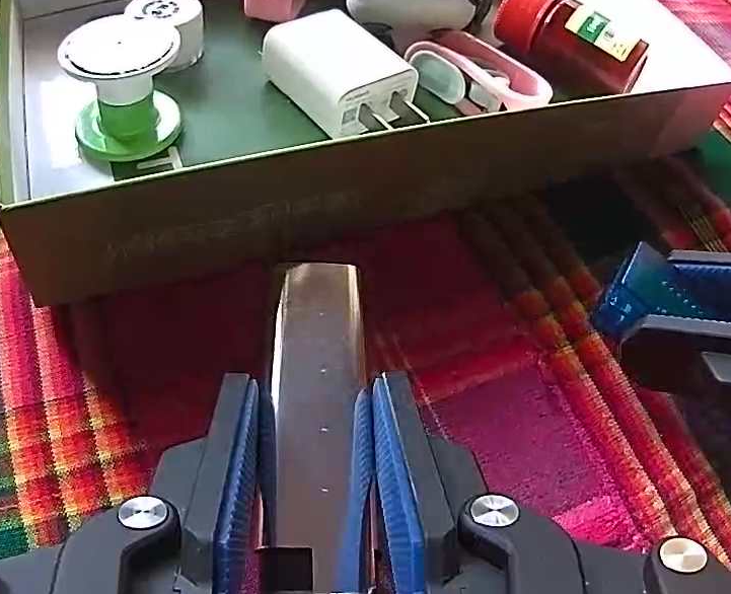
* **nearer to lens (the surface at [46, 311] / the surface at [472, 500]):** The surface at [472, 500]
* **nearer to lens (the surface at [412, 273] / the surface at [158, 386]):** The surface at [158, 386]
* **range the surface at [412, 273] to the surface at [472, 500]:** 9 cm
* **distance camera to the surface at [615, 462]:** 14 cm
